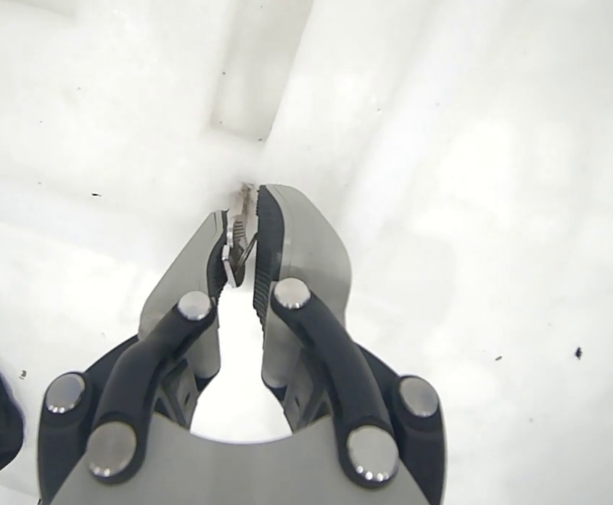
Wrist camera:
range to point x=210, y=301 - 0.09 m.
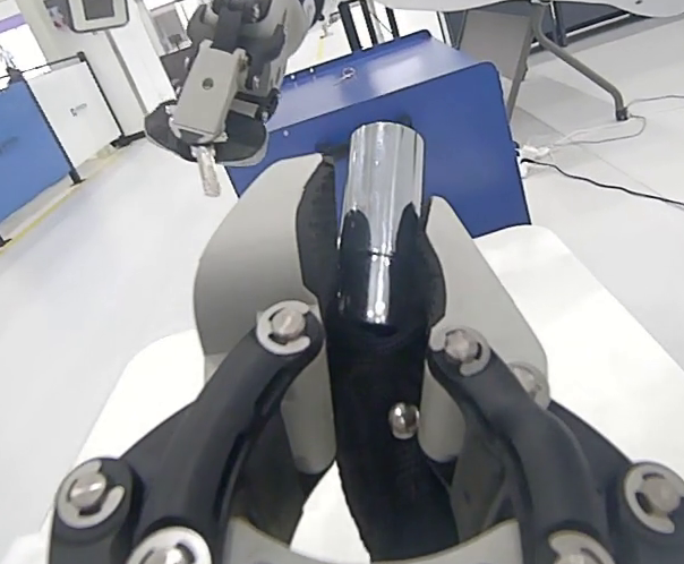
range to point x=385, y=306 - 0.11 m.
